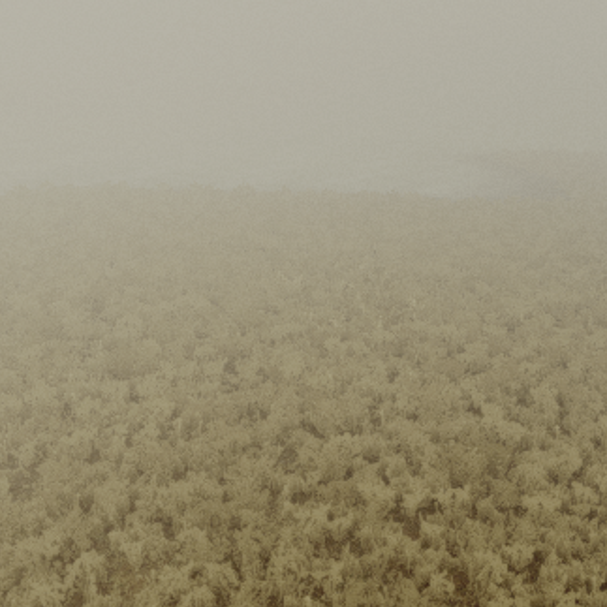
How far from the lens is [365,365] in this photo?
526 inches

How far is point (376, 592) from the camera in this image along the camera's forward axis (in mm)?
8138

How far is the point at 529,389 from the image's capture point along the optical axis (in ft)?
41.0

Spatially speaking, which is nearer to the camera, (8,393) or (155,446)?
(155,446)

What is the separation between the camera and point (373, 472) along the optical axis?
9.98 metres

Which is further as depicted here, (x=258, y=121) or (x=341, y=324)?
(x=258, y=121)

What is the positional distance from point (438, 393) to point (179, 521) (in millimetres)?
5517

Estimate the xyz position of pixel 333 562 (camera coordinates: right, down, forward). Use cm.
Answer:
(46, 336, 817)

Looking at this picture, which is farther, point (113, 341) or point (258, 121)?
point (258, 121)

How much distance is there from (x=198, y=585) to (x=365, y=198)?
19.9m

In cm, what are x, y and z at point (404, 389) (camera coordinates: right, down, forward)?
(209, 171, 1200)

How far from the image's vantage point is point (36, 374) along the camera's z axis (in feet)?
41.7

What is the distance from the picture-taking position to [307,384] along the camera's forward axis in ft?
39.8

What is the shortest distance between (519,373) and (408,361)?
2.46 metres

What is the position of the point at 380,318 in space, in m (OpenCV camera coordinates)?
(2.05, 0.36, 15.36)

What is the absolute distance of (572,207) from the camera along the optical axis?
2577cm

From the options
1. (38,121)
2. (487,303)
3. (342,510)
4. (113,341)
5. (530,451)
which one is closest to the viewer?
(342,510)

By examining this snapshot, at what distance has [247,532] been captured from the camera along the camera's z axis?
27.7 feet

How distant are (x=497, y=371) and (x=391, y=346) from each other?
283 centimetres

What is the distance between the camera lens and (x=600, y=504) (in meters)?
9.44

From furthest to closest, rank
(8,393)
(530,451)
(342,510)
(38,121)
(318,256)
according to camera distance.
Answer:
(38,121)
(318,256)
(8,393)
(530,451)
(342,510)
